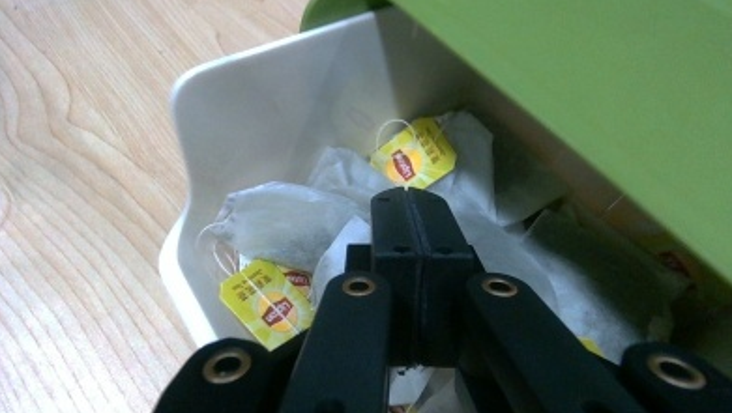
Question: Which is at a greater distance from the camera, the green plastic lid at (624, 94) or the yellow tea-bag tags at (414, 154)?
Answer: the yellow tea-bag tags

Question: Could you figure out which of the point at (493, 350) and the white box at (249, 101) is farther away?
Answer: the white box at (249, 101)

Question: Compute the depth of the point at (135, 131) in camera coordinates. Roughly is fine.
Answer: 233 mm

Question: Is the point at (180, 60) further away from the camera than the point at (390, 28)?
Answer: yes

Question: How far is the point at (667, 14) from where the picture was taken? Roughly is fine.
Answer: 125 mm

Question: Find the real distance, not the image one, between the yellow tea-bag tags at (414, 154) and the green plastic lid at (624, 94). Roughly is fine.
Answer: 79 mm

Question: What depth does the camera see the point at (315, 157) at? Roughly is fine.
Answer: 149 mm

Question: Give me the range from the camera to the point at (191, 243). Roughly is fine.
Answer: 137 mm

